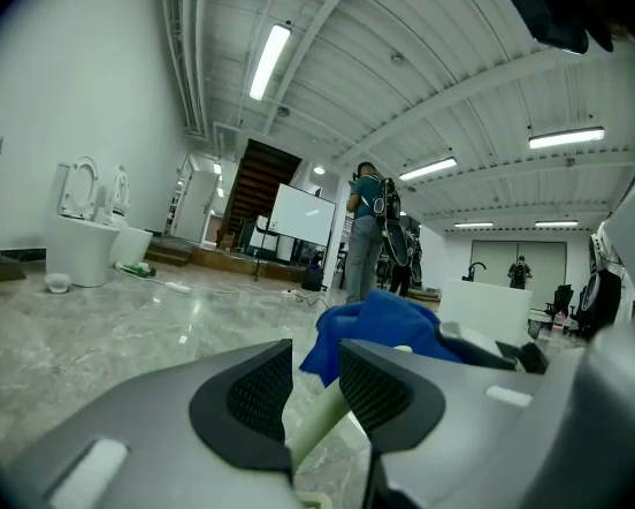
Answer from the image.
**Question:** Give a pixel on a whiteboard, and its distance along the optical axis in m.
**Answer:** 301,217, 3.00m

**Question:** Please report the distance between the lens and the spot at 381,118. In m, please. Leave out the unit.
**Answer:** 2.19

